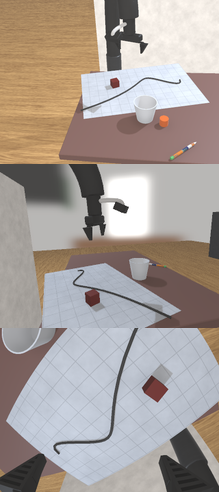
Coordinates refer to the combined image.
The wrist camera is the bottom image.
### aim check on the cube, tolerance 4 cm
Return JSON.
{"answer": false}

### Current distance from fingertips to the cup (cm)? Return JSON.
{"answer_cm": 28}

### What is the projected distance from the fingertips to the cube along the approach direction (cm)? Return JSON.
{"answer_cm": 17}

